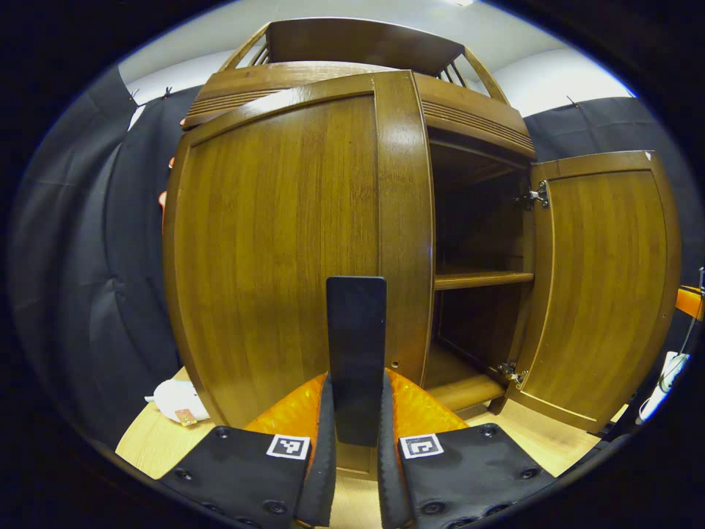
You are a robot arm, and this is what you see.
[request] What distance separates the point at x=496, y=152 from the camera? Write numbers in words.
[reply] twenty-eight centimetres
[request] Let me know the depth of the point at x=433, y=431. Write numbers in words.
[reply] seven centimetres
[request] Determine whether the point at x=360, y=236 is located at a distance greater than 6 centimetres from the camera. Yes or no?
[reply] yes
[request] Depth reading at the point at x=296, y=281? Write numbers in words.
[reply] sixteen centimetres
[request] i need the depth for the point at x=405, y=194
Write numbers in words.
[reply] fourteen centimetres
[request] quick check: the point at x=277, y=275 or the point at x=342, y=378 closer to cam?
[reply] the point at x=342, y=378
